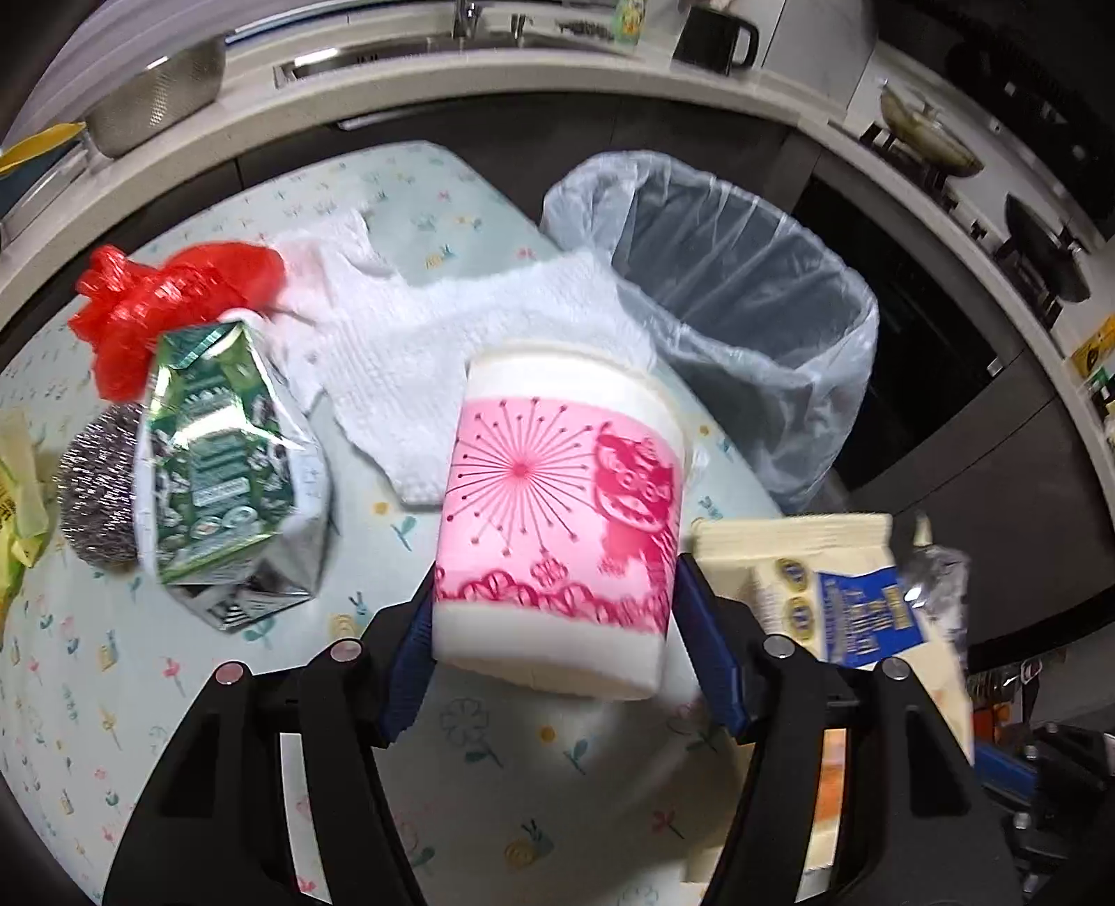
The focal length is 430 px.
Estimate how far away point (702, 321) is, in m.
0.45
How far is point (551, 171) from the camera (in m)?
0.52
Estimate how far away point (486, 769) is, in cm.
10.9
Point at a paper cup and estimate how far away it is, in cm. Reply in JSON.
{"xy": [557, 516], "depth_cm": 9.6}
